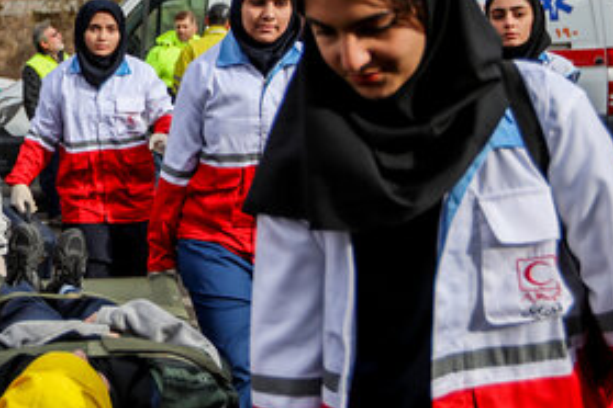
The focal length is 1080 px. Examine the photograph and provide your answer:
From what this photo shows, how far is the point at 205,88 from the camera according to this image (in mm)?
4654

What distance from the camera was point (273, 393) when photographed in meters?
2.11

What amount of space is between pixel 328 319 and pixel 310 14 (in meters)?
0.58

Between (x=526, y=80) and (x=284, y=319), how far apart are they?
64cm

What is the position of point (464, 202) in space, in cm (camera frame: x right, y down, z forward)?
(28, 0, 202)

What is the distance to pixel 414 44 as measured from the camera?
1995 millimetres

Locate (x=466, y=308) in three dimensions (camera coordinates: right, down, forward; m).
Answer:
(0.29, 0.19, 2.02)

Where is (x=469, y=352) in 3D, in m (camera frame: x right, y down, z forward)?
(0.29, 0.27, 2.02)

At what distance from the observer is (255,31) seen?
4.73 m

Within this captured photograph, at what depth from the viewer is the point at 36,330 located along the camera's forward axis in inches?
167

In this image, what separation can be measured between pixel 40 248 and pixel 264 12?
5.35ft

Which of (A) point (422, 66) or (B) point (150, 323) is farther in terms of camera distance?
(B) point (150, 323)

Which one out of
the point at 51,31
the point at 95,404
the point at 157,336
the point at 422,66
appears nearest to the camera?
the point at 422,66

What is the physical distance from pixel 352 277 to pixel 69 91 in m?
4.53

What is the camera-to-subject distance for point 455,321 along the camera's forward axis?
2012mm

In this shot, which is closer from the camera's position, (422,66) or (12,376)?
(422,66)

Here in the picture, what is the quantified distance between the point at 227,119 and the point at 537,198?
270 cm

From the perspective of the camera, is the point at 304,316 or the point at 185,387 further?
the point at 185,387

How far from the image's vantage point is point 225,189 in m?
4.63

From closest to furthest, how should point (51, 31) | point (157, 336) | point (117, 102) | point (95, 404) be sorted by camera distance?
1. point (95, 404)
2. point (157, 336)
3. point (117, 102)
4. point (51, 31)

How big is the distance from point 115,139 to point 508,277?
440cm

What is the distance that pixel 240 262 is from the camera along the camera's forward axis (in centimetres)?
460

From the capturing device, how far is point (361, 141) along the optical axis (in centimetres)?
199
